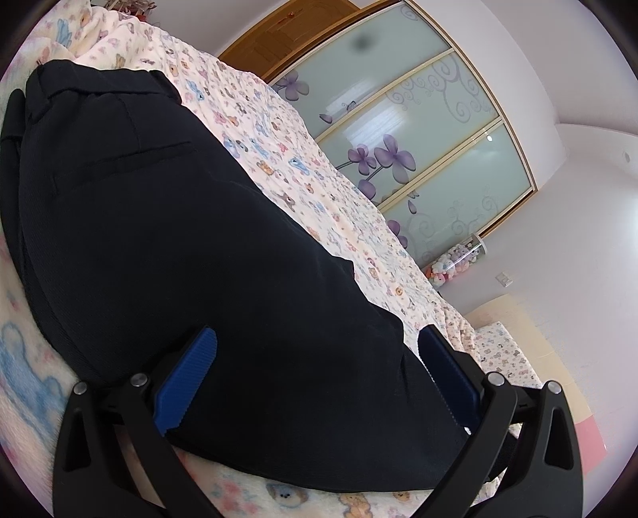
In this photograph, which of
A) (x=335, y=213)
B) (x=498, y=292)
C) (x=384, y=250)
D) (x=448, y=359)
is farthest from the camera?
(x=498, y=292)

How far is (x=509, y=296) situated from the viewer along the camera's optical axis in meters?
1.413

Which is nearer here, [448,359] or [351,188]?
[448,359]

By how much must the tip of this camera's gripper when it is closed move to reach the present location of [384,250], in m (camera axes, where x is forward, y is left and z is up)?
(0.812, -0.259, 0.077)

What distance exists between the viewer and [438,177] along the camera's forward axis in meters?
1.989

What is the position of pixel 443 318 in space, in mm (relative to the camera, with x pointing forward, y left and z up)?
(1110, -633, -291)

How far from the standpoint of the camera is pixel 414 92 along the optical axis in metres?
1.683

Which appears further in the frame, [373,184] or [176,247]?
[373,184]

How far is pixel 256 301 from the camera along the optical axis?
13.1cm

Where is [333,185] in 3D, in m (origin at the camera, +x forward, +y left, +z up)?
(0.771, -0.047, 0.247)

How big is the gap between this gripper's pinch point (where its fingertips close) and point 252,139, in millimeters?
369

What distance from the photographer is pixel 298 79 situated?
1757 mm

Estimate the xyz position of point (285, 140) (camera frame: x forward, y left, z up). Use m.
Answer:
(0.554, 0.083, 0.302)

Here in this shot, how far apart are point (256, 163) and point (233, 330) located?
289mm

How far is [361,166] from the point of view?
2045mm

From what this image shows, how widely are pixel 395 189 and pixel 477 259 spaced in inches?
40.67

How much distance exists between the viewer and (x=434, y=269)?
6.824 feet

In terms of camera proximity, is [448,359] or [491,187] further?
[491,187]

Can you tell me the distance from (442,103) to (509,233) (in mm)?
1403

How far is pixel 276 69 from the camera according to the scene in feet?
5.557

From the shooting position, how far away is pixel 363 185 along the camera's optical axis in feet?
6.948

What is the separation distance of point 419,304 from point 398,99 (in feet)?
6.101

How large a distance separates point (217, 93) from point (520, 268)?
2233 mm

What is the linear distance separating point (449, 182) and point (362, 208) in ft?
4.901

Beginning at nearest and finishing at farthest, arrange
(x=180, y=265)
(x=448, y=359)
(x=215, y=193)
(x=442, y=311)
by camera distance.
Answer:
(x=448, y=359) → (x=180, y=265) → (x=215, y=193) → (x=442, y=311)

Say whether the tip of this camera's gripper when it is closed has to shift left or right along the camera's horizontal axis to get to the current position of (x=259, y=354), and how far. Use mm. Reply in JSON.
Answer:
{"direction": "left", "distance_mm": 31}

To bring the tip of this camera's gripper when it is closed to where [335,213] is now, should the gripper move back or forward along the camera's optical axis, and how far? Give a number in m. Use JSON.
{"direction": "forward", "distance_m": 0.402}
